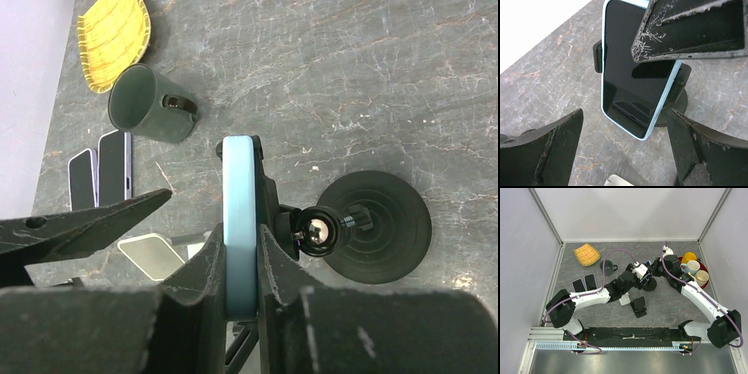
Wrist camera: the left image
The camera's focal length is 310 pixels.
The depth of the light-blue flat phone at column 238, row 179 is 0.117 metres.
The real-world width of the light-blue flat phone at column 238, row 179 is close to 0.012 metres.
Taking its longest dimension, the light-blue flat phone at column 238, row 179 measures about 0.069 metres.
